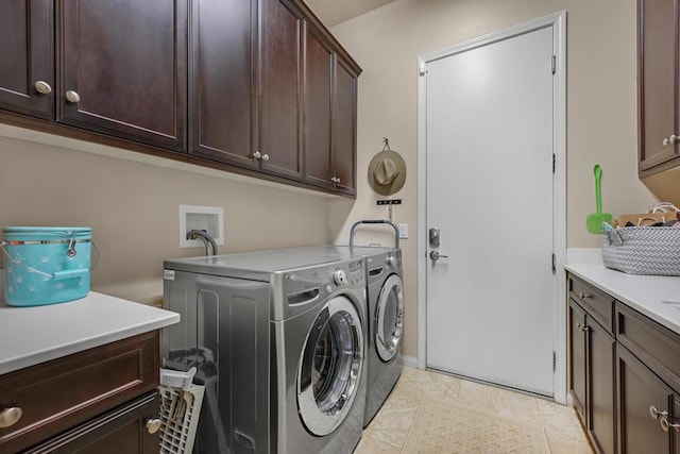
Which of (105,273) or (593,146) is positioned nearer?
(105,273)

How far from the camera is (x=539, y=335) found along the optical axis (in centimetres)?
193

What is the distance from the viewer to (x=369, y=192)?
2523mm

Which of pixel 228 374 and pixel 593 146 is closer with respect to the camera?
pixel 228 374

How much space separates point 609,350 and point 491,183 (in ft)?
3.92

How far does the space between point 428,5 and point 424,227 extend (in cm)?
173

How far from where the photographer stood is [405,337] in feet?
7.76

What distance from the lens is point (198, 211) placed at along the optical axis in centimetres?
161

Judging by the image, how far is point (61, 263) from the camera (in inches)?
36.9

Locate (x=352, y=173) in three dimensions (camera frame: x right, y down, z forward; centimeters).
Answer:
(10, -45, 248)

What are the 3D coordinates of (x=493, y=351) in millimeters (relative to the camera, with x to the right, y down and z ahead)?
(1090, 883, 2059)

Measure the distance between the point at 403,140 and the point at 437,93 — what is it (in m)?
0.43

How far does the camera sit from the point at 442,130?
222 centimetres

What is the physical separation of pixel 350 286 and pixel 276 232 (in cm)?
96

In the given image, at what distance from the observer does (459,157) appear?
2164 millimetres

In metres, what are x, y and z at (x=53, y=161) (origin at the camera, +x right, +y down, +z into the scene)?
(-1.09, -0.25, 1.10)

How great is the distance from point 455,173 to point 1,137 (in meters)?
2.35

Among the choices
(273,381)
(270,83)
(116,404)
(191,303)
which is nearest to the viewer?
(116,404)

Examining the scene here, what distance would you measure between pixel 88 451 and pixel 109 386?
134mm

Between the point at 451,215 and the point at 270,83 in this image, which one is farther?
the point at 451,215

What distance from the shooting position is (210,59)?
4.17 ft

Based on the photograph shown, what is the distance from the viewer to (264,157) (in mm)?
1556

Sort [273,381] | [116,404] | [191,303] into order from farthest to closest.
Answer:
[191,303] → [273,381] → [116,404]
